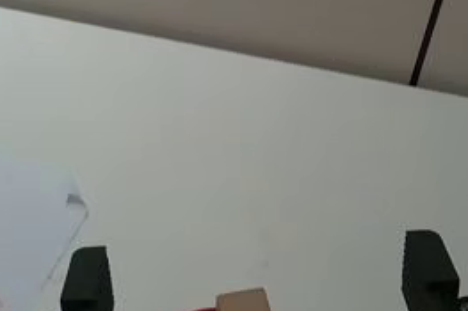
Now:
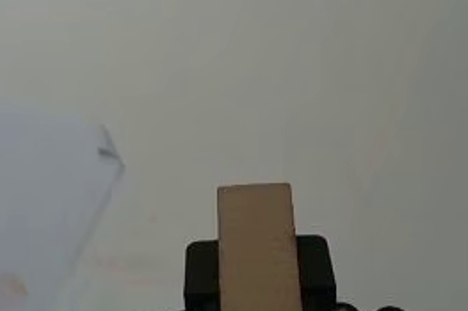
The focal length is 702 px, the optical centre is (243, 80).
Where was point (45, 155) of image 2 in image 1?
[17, 200]
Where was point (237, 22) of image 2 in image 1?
[181, 111]
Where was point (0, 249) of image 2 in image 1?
out of view
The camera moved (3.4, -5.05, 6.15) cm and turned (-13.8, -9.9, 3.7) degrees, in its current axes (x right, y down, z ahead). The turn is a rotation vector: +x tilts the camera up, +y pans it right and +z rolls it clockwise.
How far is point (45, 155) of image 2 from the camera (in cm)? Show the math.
Match in image 1: (17, 200)
Lens distortion: small
Corrected for the turn = (17, 200) rotated by (13.8, 9.9, -3.7) degrees = (150, 38)
Shift in y = 38 - 155 = -117 px
Pixels from centre = 38 - 80 = -42 px
Depth = (focal length * move down - pixels from centre * move ahead) / shift = (702 * (-5.05) - (-42) * 6.15) / (-117) = (-3545.1 - (-258.3)) / (-117) = -3286.8 / (-117) = 28.1 cm
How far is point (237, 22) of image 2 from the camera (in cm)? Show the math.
Match in image 1: (181, 111)
Lens distortion: small
Corrected for the turn = (181, 111) rotated by (13.8, 9.9, -3.7) degrees = (300, -60)
Shift in y = -60 - 22 = -82 px
Pixels from centre = -60 - 80 = -140 px
Depth = (focal length * move down - pixels from centre * move ahead) / shift = (702 * (-5.05) - (-140) * 6.15) / (-82) = (-3545.1 - (-861)) / (-82) = -2684.1 / (-82) = 32.7 cm
